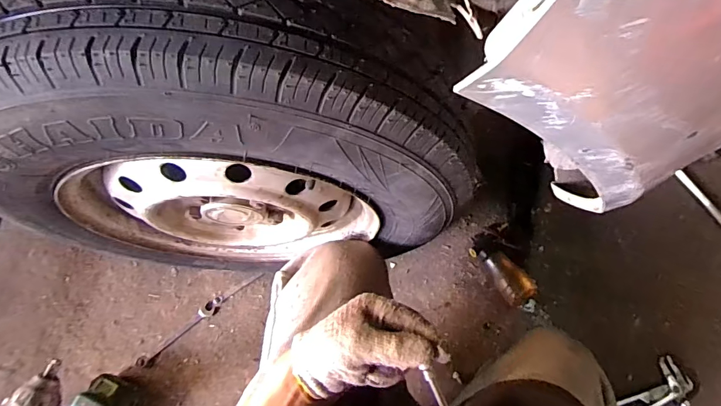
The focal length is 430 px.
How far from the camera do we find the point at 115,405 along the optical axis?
771 millimetres

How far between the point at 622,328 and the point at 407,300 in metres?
0.439

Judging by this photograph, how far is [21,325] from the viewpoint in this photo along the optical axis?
2.960 ft

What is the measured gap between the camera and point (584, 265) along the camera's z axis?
935 millimetres

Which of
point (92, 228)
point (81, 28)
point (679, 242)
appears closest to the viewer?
point (81, 28)

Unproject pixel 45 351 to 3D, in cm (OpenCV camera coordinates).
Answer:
(-64.0, 30.1, 87.6)

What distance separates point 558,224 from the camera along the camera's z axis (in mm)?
960

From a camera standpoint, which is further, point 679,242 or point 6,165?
point 679,242

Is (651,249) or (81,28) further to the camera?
(651,249)

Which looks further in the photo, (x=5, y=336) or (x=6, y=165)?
(x=5, y=336)

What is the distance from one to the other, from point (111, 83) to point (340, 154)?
17.5cm

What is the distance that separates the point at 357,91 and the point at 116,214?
44.7 centimetres

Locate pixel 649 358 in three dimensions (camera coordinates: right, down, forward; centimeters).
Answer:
(56.8, 30.5, 84.8)

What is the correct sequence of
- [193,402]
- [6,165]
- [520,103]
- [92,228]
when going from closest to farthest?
[520,103], [6,165], [92,228], [193,402]

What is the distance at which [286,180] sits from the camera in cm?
48.0

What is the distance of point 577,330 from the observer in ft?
2.881

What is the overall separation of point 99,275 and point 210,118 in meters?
0.824

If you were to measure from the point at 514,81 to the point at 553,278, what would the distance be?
0.834m

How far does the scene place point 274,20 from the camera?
0.311 metres

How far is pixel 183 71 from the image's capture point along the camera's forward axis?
0.295 metres

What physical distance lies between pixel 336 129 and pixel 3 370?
93.1cm

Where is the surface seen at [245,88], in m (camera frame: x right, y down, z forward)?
(-0.082, -0.082, 0.309)

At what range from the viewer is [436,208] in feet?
1.635
